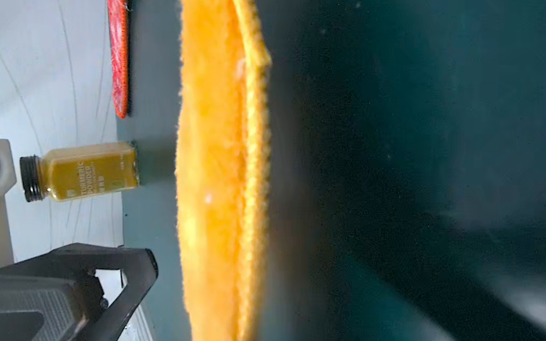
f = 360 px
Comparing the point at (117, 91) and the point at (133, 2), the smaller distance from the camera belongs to the point at (133, 2).
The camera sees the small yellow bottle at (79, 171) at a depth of 32.6 cm.
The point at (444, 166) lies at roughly 8.8 cm from the camera.
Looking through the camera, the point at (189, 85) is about 11.1 cm away.
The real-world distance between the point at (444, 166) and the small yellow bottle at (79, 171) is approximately 32.6 cm.
